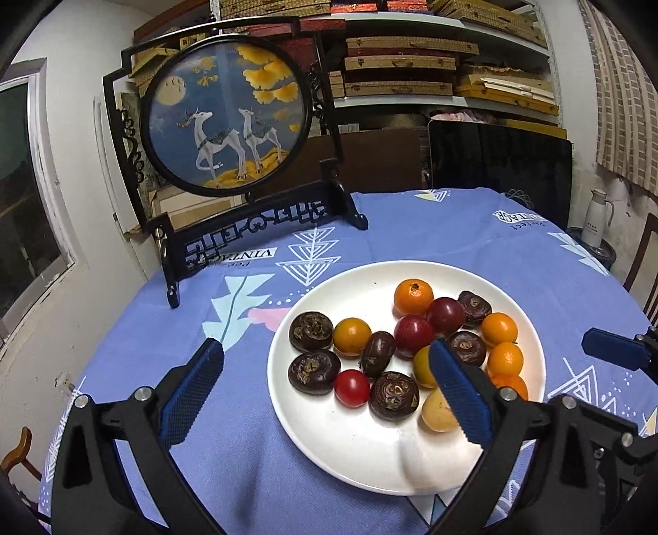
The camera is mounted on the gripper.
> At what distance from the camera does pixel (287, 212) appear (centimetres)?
Approx. 47.6 centimetres.
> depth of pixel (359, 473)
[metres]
Approx. 0.124 metres.
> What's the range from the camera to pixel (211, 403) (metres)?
Approx. 0.208 metres.
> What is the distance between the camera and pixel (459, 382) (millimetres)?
Approx. 78 millimetres.
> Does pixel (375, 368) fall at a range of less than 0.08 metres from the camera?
No.
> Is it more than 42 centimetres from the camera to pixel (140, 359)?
No.
